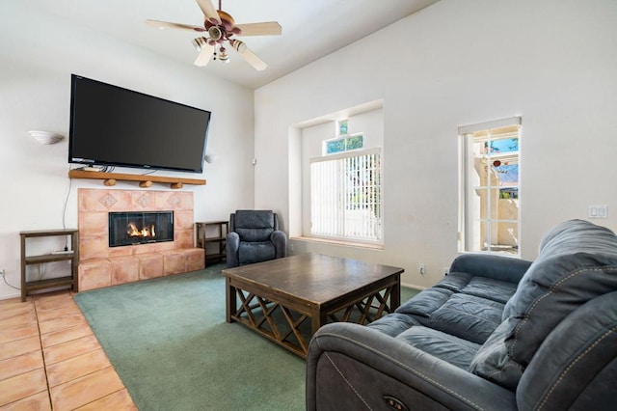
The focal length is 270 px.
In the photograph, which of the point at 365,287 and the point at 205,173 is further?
the point at 205,173

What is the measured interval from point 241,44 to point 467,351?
3048 millimetres

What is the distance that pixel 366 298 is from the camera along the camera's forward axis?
2.41m

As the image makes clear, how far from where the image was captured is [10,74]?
129 inches

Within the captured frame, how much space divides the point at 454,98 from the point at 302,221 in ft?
10.8

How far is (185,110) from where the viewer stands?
14.3ft

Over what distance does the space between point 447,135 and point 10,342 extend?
4624 mm

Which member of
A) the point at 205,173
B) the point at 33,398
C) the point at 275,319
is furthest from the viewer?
the point at 205,173

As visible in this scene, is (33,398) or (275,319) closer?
(33,398)

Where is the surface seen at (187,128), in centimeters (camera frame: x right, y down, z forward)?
(-197, -125, 444)

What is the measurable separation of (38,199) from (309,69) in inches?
170

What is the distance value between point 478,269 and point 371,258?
5.80 feet

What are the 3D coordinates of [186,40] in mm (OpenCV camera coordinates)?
(-1801, -2441, 4020)

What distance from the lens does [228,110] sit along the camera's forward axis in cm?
537

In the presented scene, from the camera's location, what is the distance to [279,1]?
326cm

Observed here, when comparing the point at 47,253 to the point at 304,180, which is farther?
the point at 304,180

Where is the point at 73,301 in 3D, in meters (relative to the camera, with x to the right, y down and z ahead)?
(-2.70, 1.10, 3.13)

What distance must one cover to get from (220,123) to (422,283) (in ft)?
14.6

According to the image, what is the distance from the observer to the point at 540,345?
735 mm

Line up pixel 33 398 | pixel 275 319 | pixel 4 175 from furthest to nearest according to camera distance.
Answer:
pixel 4 175, pixel 275 319, pixel 33 398

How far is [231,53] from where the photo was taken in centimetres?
430

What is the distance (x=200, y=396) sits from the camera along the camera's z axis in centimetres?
160

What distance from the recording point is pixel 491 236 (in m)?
3.08
